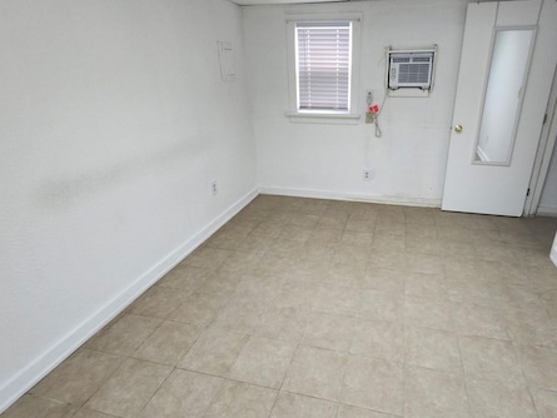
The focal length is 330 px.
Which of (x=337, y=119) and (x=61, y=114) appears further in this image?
(x=337, y=119)

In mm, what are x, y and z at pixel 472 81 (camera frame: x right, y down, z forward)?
(1850, -1209, 2851)

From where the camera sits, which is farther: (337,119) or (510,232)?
(337,119)

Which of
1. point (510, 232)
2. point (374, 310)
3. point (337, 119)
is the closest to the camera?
point (374, 310)

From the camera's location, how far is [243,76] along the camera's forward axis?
363 centimetres

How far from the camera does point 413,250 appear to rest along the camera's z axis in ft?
8.98

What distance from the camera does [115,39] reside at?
2.05 metres

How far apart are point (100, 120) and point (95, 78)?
23 cm

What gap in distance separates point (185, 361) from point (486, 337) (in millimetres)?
1740

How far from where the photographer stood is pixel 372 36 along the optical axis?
122 inches

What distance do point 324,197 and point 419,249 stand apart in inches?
58.2

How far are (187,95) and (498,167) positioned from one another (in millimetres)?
3004

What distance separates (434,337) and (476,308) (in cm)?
43

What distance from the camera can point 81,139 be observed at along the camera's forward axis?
1.92m

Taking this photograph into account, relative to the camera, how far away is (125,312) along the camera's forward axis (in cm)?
233

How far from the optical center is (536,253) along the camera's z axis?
8.34 feet

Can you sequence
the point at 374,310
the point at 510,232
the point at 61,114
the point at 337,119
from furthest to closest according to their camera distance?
the point at 337,119 → the point at 510,232 → the point at 374,310 → the point at 61,114

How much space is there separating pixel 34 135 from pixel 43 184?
0.78 feet

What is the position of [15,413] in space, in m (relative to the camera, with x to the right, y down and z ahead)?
(-1.21, 0.95, 1.73)

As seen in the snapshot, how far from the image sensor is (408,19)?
9.64 feet

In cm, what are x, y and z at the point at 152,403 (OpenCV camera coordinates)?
(-59, 94, 170)

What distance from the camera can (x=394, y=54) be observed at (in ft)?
10.1

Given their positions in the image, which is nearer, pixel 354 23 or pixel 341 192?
pixel 354 23
